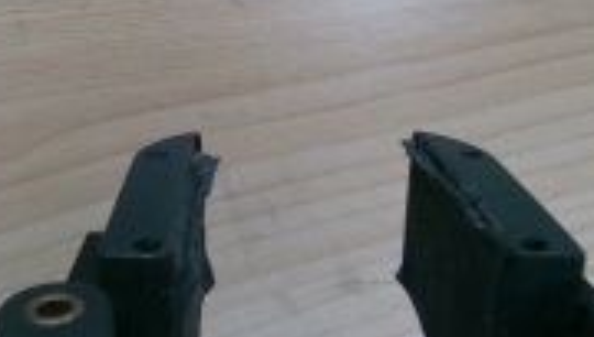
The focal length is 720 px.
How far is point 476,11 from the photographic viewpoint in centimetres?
23.2

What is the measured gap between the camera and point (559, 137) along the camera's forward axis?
0.207 meters

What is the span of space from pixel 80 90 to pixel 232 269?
0.212ft

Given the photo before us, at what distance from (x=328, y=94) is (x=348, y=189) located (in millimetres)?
32

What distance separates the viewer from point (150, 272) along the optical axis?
0.247 ft

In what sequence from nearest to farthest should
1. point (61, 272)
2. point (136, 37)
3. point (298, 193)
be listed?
point (61, 272) → point (298, 193) → point (136, 37)

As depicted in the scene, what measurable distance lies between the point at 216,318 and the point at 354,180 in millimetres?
53

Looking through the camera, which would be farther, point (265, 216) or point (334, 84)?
point (334, 84)

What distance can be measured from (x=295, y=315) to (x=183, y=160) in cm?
7.4

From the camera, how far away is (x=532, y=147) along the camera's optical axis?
203 mm

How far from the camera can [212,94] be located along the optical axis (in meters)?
0.194

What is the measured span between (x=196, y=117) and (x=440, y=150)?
0.099 meters

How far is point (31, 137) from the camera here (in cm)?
17.6

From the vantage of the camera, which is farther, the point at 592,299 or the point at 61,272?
the point at 61,272

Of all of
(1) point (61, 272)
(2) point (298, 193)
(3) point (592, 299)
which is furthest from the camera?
(2) point (298, 193)

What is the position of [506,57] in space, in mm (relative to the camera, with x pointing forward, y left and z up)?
(222, -63, 33)

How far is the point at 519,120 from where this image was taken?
0.208 meters

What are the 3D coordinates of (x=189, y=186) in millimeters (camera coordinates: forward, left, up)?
(92, 14, -2)

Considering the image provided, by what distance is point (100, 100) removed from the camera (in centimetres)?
18.6

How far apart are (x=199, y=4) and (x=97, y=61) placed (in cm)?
3.7

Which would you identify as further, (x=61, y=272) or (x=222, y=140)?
(x=222, y=140)

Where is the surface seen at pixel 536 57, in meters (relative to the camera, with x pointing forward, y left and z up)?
(0.224, -0.072, 0.034)

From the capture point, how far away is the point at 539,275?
0.077 metres
